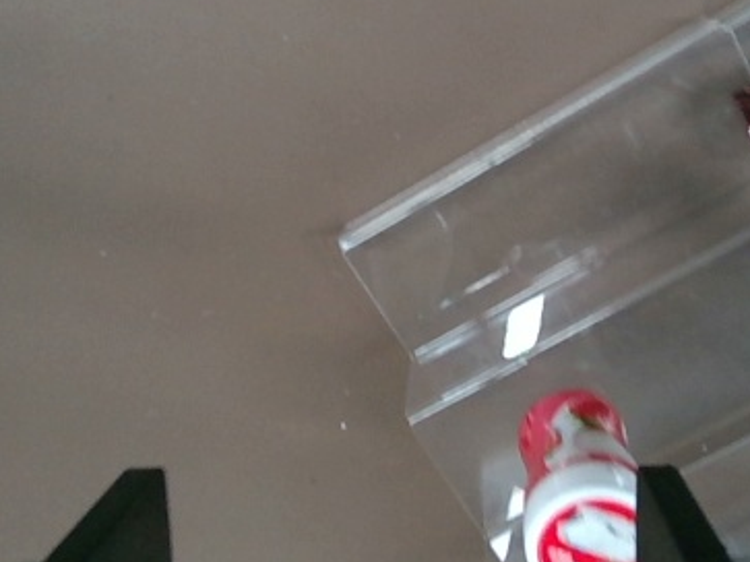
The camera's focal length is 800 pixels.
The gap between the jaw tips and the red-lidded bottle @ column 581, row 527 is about 6.8 in.
